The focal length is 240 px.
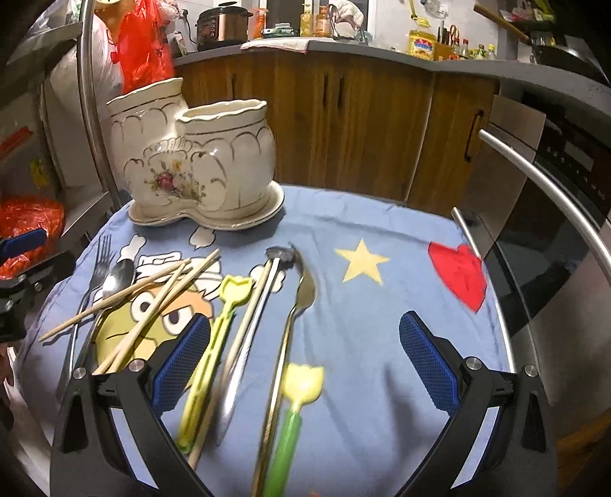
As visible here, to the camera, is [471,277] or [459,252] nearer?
[471,277]

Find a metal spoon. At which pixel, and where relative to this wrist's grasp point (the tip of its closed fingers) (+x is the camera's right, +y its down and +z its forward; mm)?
[244, 344], offset (-40, 26, 15)

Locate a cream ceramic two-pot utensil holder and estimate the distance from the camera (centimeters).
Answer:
[199,164], 16.3 centimeters

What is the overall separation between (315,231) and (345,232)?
0.098 feet

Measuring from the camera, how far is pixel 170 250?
20.7cm

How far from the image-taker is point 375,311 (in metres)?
0.167

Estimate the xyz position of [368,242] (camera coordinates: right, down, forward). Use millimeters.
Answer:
(63, -7, 219)

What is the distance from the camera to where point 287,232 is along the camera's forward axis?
22.7 cm

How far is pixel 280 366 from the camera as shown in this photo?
132mm

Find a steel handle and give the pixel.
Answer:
(554, 191)

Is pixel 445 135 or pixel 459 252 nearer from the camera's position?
pixel 459 252

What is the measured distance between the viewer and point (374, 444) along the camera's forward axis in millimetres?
97

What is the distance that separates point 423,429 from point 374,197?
3.649ft

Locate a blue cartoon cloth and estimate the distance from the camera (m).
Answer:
(382, 306), 0.170 m

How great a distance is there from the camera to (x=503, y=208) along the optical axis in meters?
0.334

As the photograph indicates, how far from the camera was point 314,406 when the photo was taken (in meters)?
0.117

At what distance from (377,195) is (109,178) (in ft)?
3.554

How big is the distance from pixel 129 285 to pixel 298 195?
20.5cm

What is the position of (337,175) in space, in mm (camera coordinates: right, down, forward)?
(165, -355, 1067)

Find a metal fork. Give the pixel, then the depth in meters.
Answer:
(290,325), 0.157 meters

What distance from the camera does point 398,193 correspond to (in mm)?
1059

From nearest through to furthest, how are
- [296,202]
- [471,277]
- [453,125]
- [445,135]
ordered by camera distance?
[471,277], [296,202], [453,125], [445,135]
